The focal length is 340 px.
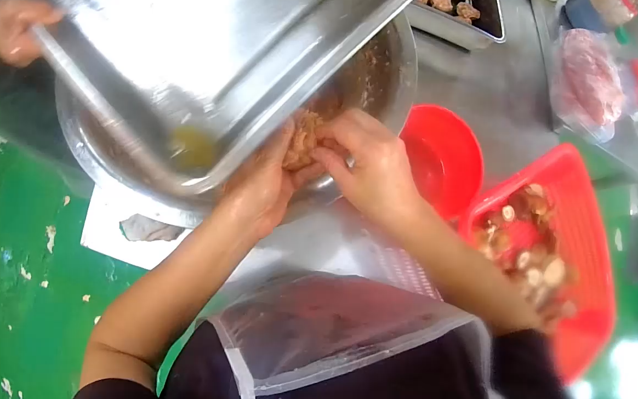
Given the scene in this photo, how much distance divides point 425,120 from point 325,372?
46.9cm

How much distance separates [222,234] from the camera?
0.28 meters

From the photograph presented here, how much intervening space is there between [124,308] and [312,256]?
1.152 feet

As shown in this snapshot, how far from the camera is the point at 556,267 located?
2.105 feet

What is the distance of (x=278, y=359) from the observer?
8.65 inches

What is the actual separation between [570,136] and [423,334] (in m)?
0.87

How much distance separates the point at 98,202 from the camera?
1.649ft

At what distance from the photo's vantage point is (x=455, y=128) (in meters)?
0.55

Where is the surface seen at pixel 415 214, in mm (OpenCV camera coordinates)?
(89, 15, 304)

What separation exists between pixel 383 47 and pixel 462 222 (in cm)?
29.1

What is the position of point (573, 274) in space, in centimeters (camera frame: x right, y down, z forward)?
(61.4, 19.2, 62.3)

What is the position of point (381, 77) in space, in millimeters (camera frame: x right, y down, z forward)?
(98, -184, 483)

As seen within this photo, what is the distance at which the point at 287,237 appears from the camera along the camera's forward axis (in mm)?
577

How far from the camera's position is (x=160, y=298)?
0.899 feet

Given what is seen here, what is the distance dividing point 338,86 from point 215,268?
0.41m

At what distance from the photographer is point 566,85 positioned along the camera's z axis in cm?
66.4

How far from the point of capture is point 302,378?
20.5 cm

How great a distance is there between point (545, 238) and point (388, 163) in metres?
0.61
